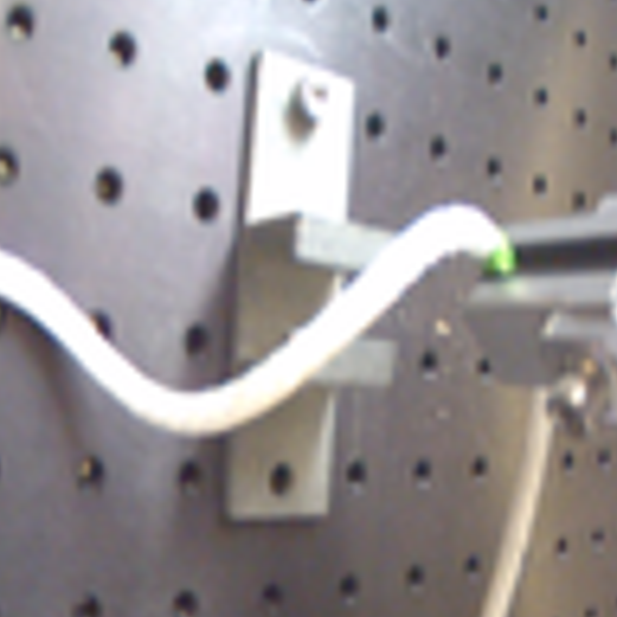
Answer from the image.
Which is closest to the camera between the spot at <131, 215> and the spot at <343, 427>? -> the spot at <131, 215>
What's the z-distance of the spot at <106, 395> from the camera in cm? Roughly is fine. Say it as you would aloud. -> fifteen centimetres
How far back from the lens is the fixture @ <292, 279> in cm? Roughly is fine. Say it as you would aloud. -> sixteen centimetres
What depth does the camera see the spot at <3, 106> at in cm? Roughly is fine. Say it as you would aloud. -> thirteen centimetres
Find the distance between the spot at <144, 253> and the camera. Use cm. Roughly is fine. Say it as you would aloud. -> fifteen centimetres
